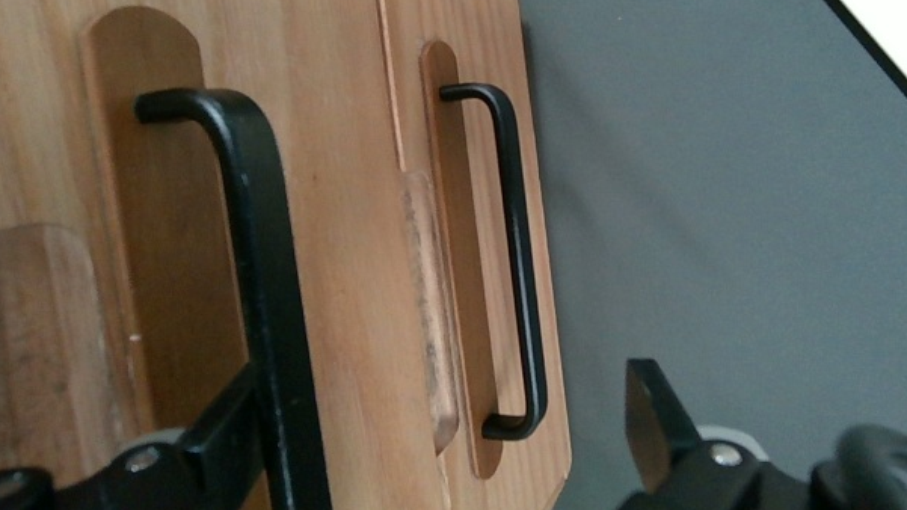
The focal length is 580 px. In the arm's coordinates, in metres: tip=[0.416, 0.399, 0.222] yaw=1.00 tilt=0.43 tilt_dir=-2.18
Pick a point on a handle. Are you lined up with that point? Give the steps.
Handle: pixel (234, 124)
Going straight down, the gripper lands at: (631, 209)
Offset right in the picture ≈ -0.030 m
Offset up in the picture ≈ 0.067 m
Picture right, in the arm's axes = (cos(yaw), sin(yaw)) = (cos(1.00), sin(1.00)) = (0.540, 0.841)
Picture up, in the arm's axes = (-sin(yaw), cos(yaw)) = (-0.841, 0.540)
Move = offset right × picture right + offset up × picture up = -0.030 × (0.540, 0.841) + 0.067 × (-0.841, 0.540) = (-0.073, 0.011) m
Target = tip + move = (0.416, 0.399) + (-0.073, 0.011) = (0.343, 0.410) m
Distance to move = √((-0.073)² + 0.011²) = 0.074 m
Lined up (within 0.02 m)? 0.074 ≥ 0.02, so no
